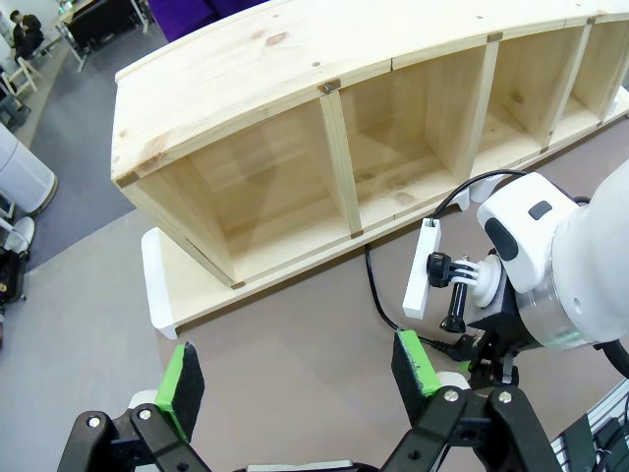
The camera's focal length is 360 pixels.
Question: What distance is pixel <530, 333> from the camera at? No need to be exact.
Answer: About 22cm.

Question: Assess if pixel <342, 34> is at a larger distance from the camera than pixel <229, 268>. (yes/no)
Answer: No.

Question: Checking: how far is pixel <81, 371> from my camera right now? No need to be exact.
Answer: About 109cm.

Question: Guess how far pixel <385, 115> is from the lens. No need to be exact.
Answer: About 59cm.

